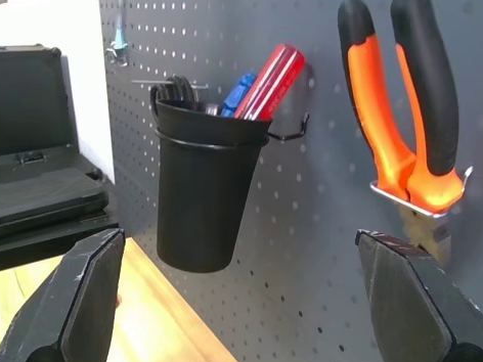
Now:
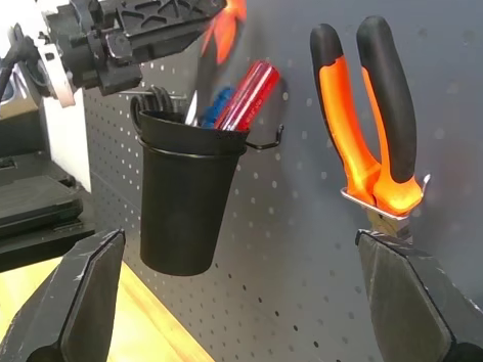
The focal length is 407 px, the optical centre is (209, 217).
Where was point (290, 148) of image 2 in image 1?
[316, 139]
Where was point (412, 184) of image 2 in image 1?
[452, 178]
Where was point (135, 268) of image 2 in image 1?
[157, 262]
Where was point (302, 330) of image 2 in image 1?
[326, 331]
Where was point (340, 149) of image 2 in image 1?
[370, 139]
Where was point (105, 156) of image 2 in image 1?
[128, 149]
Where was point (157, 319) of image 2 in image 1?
[178, 314]
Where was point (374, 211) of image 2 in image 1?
[407, 207]
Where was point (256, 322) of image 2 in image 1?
[278, 322]
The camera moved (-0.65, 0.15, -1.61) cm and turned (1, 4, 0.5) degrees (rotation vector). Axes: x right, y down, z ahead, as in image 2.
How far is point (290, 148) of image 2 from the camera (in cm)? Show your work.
In image 1: (316, 139)
Lens distortion: small
Without the rotation = (316, 139) rotated by (-1, -4, -0.5) degrees = (285, 147)
Shift in x = 285 - 290 = -5 px, too small to triangulate
Depth by eye ≈ 32.5 cm
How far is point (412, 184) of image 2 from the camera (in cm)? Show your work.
In image 1: (452, 178)
Lens distortion: small
Without the rotation = (452, 178) rotated by (-1, -4, -0.5) degrees = (414, 185)
Shift in x = 414 - 412 = 2 px, too small to triangulate
Depth by eye ≈ 21.6 cm
